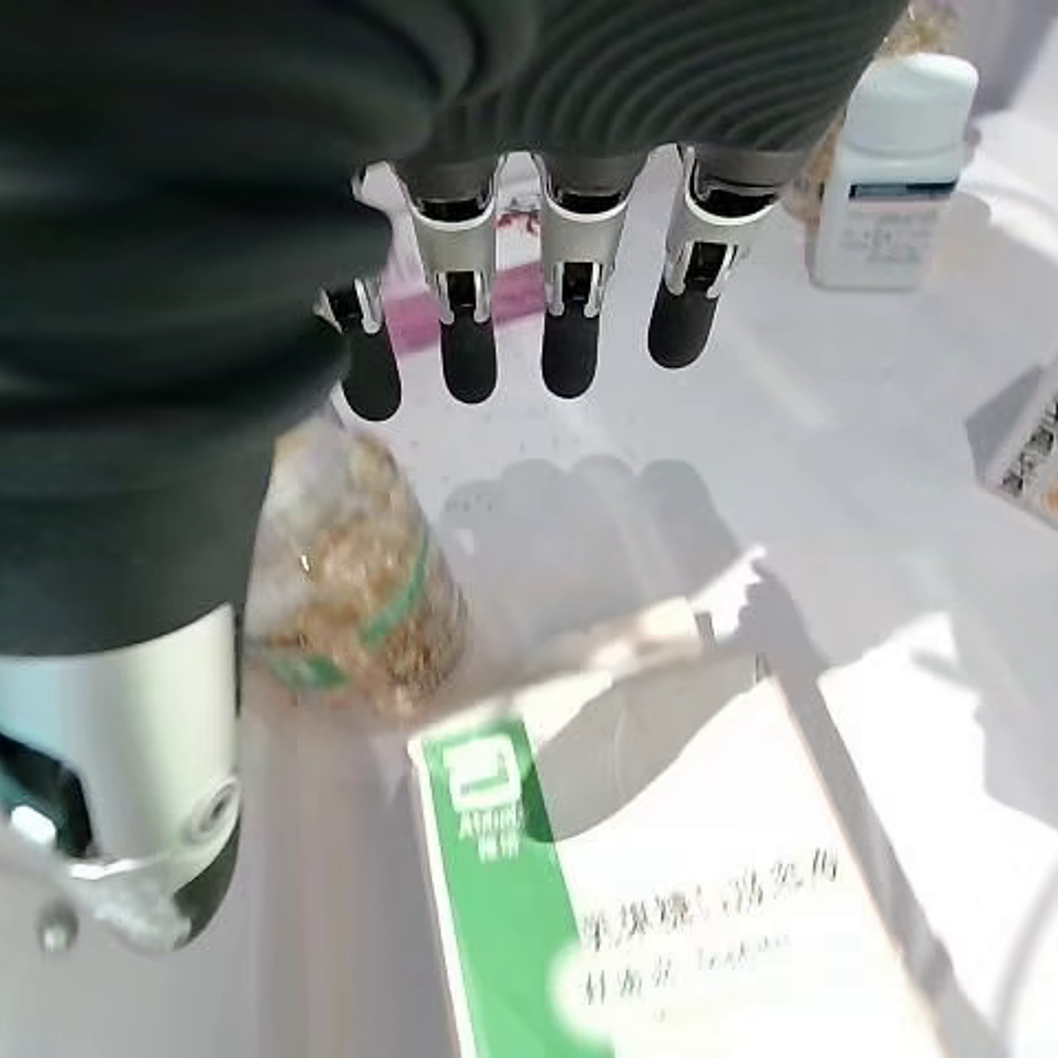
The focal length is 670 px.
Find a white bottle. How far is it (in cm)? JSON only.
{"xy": [895, 175], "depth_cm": 23.3}
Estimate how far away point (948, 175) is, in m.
0.230
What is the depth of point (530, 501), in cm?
22.7
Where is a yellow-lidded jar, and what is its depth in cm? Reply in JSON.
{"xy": [358, 583], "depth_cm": 15.6}
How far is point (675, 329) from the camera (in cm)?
11.7
